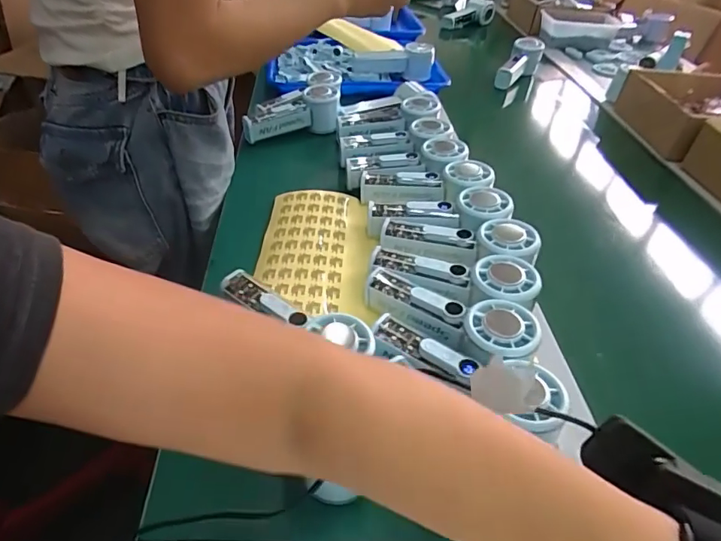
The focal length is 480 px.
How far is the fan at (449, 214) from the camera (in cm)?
53.3
